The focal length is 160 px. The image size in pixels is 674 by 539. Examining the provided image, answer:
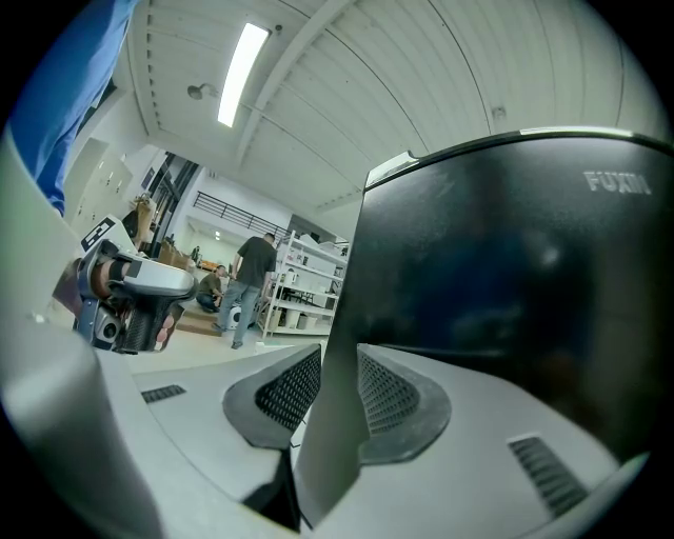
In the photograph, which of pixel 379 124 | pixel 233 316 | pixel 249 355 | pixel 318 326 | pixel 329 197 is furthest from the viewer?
pixel 318 326

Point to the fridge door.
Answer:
[335, 422]

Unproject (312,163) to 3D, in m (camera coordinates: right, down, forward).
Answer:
(-0.443, -1.635, 2.199)

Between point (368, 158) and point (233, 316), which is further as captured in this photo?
point (233, 316)

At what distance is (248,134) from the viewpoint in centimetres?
150.3

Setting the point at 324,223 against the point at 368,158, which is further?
the point at 324,223

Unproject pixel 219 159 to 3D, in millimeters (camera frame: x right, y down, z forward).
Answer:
(-2244, -2021, 2173)

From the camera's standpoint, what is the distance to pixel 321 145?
1812mm

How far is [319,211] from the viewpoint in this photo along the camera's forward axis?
3.509 meters

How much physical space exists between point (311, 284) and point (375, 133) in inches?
117.19

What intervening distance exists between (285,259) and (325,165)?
1691 millimetres

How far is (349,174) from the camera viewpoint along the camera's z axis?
2267 millimetres

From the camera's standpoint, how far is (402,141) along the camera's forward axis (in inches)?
57.63

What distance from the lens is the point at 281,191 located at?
124.36 inches

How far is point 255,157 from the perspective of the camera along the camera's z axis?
7.172 ft

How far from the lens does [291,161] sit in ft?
7.261

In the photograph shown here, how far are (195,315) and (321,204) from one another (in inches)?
125.69

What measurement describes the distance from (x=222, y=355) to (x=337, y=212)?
11.046 ft
